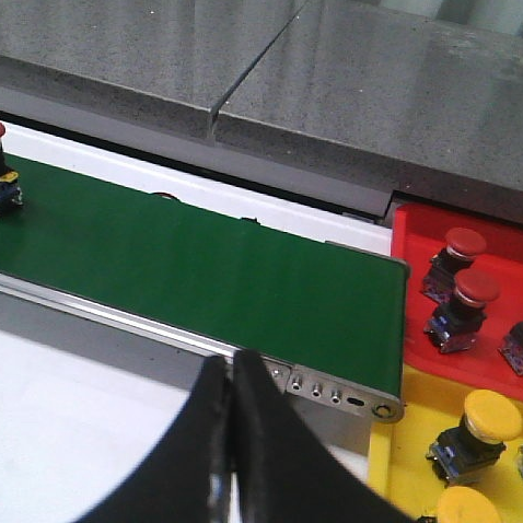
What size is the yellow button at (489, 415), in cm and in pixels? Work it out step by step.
Real size ≈ 3.5 cm
Endpoints: (466, 415), (520, 415)
Size in pixels = 520 - 466 = 54 px
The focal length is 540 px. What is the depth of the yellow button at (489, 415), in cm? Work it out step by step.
Depth = focal length · real size / size in pixels = 540 · 3.5 / 54 = 35.0 cm
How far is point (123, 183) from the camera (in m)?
0.655
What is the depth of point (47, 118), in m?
0.715
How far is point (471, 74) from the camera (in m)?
0.833
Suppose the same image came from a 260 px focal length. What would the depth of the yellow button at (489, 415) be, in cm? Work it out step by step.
Depth = focal length · real size / size in pixels = 260 · 3.5 / 54 = 16.9 cm
